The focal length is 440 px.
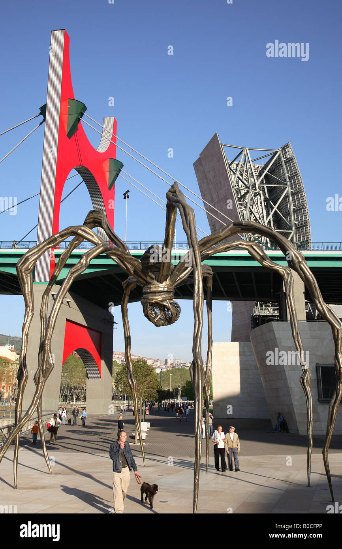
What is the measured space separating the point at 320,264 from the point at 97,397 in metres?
26.4

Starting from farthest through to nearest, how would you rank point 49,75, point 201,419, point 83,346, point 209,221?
point 209,221 > point 83,346 > point 49,75 > point 201,419

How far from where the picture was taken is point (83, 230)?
25.5ft

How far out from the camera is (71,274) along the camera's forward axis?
23.9 ft

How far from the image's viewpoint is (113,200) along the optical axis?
43.8 m

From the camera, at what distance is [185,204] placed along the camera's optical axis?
6.50 meters

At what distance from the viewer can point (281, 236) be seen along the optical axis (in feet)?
24.4

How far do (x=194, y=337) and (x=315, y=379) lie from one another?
2117 centimetres

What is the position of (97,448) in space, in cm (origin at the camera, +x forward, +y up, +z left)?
(1864, -729, 309)

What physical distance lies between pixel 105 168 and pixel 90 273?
14.3 metres

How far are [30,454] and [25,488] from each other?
7676 millimetres

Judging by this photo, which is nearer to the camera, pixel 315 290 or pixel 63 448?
pixel 315 290

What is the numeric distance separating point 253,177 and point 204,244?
188 feet

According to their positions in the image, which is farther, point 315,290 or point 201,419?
point 315,290

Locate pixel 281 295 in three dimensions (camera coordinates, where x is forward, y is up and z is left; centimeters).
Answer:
(3697, -172, -920)

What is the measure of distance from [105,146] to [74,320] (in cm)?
1833

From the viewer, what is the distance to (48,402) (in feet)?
105

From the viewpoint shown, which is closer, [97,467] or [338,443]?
[97,467]

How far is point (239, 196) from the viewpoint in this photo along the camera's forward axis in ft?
200

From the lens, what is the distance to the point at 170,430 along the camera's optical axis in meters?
28.9

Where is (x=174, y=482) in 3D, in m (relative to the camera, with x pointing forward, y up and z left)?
(10.79, -5.04, -0.08)

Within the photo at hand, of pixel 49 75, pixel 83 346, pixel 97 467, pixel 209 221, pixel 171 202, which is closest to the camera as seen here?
pixel 171 202

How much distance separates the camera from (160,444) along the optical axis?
20.7 m
